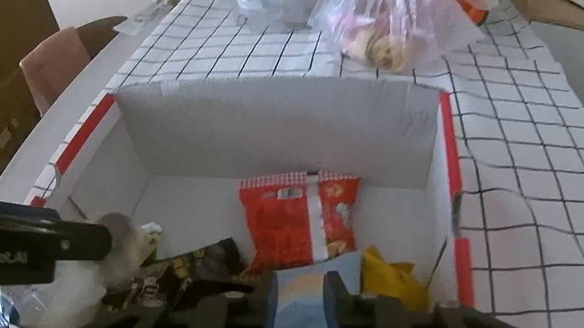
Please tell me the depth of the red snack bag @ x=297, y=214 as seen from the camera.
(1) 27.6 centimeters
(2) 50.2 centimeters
(1) 27.6 centimeters
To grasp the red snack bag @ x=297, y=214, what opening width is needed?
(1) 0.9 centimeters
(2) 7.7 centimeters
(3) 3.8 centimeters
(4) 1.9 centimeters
(2) 7.7 centimeters
